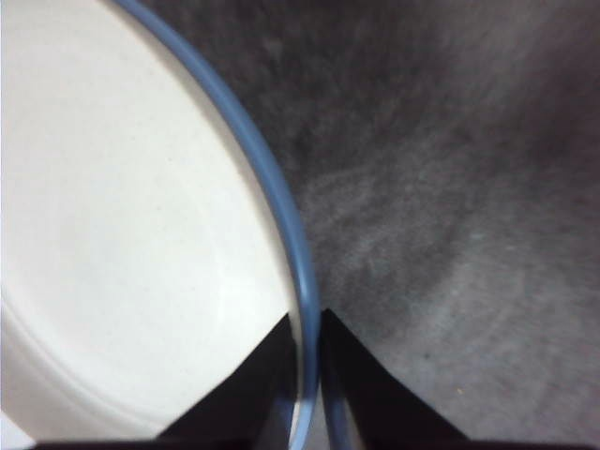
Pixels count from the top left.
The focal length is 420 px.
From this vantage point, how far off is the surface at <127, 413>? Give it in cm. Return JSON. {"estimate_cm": 18.9}
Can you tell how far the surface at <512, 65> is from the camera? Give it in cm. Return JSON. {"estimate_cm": 13.1}
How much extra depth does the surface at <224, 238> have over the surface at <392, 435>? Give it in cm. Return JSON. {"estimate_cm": 7.7}
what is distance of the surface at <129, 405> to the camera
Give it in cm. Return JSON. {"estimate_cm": 18.7}
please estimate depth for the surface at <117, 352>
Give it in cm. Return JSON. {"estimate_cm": 18.2}
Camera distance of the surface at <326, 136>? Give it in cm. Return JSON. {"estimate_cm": 16.4}
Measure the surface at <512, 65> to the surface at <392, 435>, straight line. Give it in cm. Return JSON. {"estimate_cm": 11.5}
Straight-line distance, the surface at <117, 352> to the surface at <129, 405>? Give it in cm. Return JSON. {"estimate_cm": 2.5}
